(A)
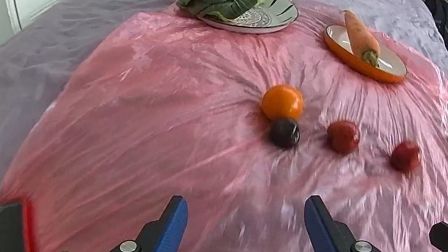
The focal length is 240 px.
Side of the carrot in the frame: right.
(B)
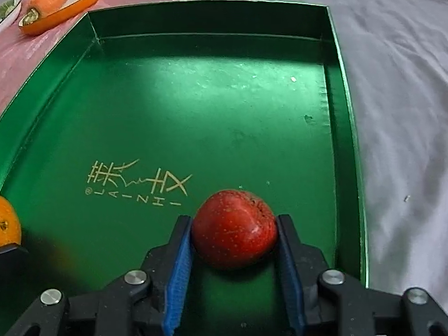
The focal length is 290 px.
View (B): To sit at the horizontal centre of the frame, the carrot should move right.
